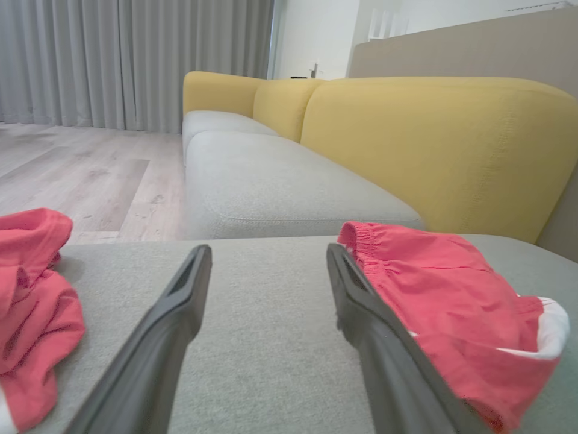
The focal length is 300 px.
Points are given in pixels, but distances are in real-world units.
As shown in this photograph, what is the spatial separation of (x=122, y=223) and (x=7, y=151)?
150.2cm

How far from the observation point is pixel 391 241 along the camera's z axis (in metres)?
0.314

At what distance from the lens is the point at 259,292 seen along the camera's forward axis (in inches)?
11.21

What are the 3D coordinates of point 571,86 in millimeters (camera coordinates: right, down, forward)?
(728, -336, 784)

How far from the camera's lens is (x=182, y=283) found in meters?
0.085

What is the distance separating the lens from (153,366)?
0.190 feet

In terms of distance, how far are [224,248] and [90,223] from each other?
3.333ft

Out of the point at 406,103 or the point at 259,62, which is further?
the point at 259,62

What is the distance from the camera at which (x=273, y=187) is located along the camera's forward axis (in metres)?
0.694

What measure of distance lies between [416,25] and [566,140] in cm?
127.6

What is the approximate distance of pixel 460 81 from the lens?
807 millimetres

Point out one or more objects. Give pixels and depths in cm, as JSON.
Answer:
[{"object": "yellow backrest", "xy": [441, 138], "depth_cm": 77.3}]

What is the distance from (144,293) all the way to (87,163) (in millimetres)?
2014

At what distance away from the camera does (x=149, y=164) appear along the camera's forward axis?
1.999 metres

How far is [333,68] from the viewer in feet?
6.412

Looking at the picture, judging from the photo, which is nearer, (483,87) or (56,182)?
(483,87)

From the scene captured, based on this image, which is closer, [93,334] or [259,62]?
[93,334]

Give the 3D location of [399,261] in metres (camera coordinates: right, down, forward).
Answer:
(0.103, 0.042, 0.282)
